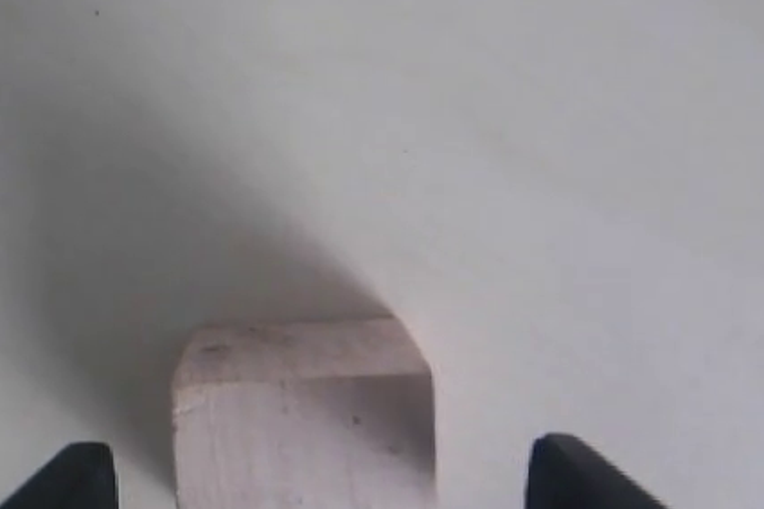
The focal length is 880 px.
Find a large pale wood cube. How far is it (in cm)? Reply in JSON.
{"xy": [304, 419], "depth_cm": 12.7}
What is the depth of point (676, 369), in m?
0.17
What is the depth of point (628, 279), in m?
0.17
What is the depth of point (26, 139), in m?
0.16
